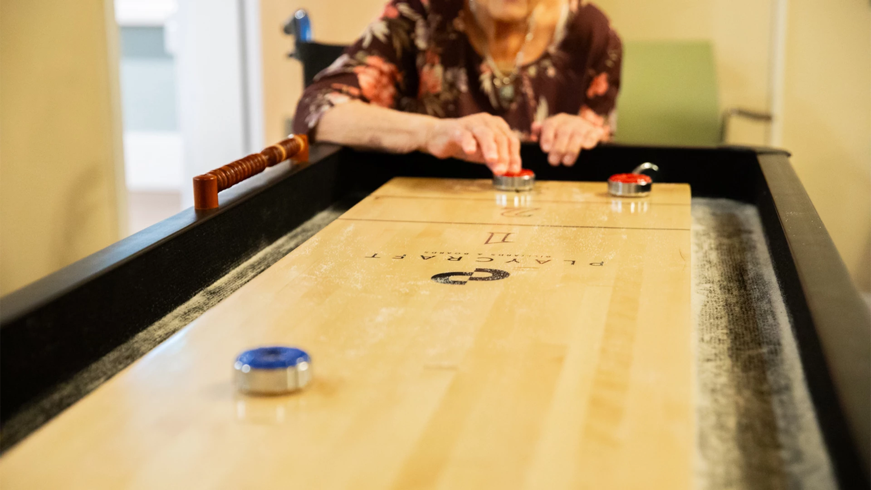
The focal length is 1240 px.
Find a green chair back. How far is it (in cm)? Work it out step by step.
Pixel: (668, 94)
Edge pixels: (667, 41), (669, 144)
Size in pixels = √((669 - 667)² + (144 - 41)²) = 103 px
Actual size ≈ 21.8 cm
Distance from the camera = focal length · actual size / size in pixels = 1240 · 21.8 / 103 = 262.4 cm
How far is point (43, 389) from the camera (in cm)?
103.3
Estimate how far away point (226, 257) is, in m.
1.30
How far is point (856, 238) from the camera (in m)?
2.69
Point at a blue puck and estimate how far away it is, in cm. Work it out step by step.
Pixel: (272, 369)
Edge pixels: (235, 373), (311, 367)
Size in pixels = √((311 - 235)² + (373 - 367)²) = 76 px
Actual size ≈ 6.0 cm
Distance from the camera = focal length · actual size / size in pixels = 1240 · 6.0 / 76 = 97.9 cm
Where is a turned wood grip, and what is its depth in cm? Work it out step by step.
Pixel: (246, 169)
Edge pixels: (193, 195), (307, 139)
Size in pixels = √((307 - 193)² + (195 - 139)²) = 127 px
Actual size ≈ 14.4 cm
Distance from the camera = focal length · actual size / size in pixels = 1240 · 14.4 / 127 = 140.6 cm
